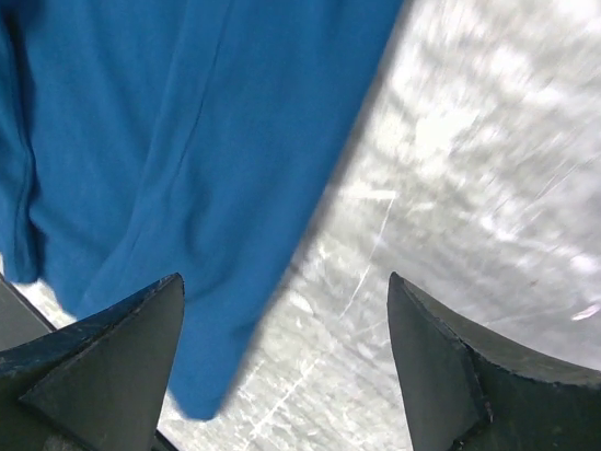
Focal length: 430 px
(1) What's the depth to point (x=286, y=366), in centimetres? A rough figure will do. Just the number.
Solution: 24
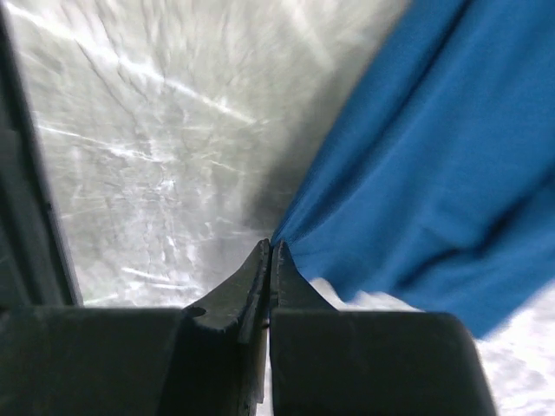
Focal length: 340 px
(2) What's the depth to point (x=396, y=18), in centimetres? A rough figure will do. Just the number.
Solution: 14
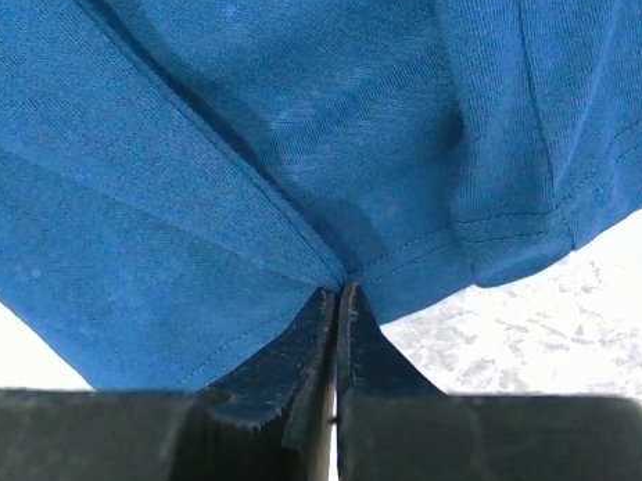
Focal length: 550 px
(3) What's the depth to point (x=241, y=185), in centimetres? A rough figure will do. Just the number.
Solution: 14
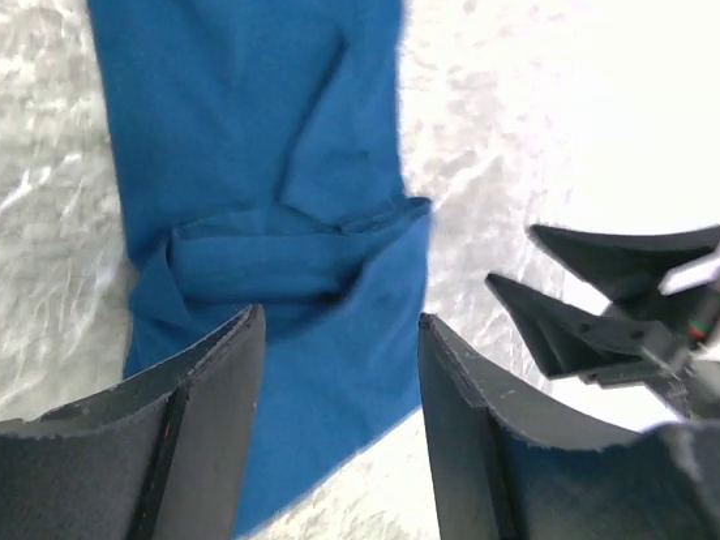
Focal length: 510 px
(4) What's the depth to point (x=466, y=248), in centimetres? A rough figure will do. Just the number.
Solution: 52
